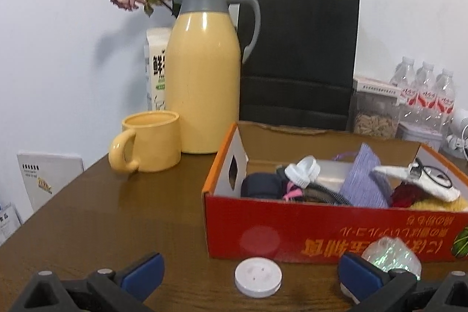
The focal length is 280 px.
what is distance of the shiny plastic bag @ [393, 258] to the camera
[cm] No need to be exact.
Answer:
Roughly 18 centimetres from the viewpoint.
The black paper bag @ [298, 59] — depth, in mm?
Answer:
Looks like 525 millimetres.
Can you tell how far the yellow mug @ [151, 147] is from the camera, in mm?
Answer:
Estimated at 393 millimetres.
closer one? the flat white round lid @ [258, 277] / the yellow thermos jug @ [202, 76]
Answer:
That would be the flat white round lid.
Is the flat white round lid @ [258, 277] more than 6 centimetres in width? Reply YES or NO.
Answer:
NO
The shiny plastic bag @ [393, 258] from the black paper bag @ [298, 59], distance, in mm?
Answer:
About 472 millimetres, straight-line.
